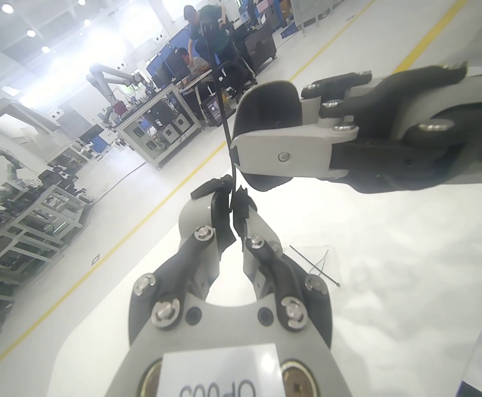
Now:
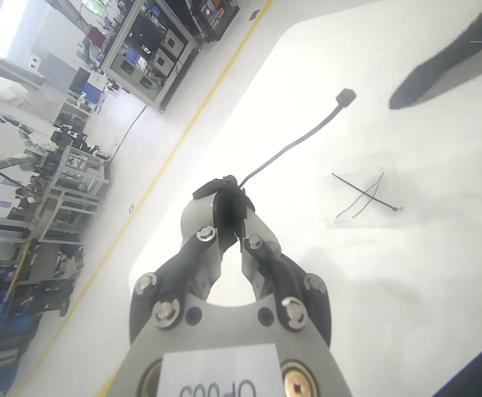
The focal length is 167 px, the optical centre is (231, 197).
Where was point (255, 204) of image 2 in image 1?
[224, 267]
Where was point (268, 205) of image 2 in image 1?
[235, 270]
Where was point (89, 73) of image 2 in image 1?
[103, 129]
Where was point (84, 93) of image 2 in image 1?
[91, 143]
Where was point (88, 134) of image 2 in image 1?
[80, 177]
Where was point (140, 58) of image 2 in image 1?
[152, 127]
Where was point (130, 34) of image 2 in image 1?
[149, 111]
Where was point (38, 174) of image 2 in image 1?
[5, 209]
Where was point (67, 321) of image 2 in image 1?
out of view
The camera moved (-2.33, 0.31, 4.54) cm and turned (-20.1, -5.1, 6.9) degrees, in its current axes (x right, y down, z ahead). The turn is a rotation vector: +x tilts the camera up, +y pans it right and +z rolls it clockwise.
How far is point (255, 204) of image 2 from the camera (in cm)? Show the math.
Same point in image 1: (224, 267)
Lens distortion: small
With the camera's turn undone = (224, 267) rotated by (20.1, 5.1, -6.9) degrees = (243, 204)
Shift in x = 243 − 255 = -12 px
Pixels from centre = 243 − 231 = 12 px
Depth = (focal length × move right − pixels from centre × move ahead) ÷ shift = (167 × (-2.33) − 12 × 4.54) ÷ (-12) = (-389.11 − 54.48) ÷ (-12) = -443.59 ÷ (-12) = 37.0 cm
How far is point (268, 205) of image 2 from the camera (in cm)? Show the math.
Same point in image 1: (235, 270)
Lens distortion: small
With the camera's turn undone = (235, 270) rotated by (20.1, 5.1, -6.9) degrees = (254, 206)
Shift in x = 254 − 268 = -14 px
Pixels from centre = 254 − 231 = 23 px
Depth = (focal length × move right − pixels from centre × move ahead) ÷ shift = (167 × (-2.33) − 23 × 4.54) ÷ (-14) = (-389.11 − 104.42) ÷ (-14) = -493.53 ÷ (-14) = 35.3 cm
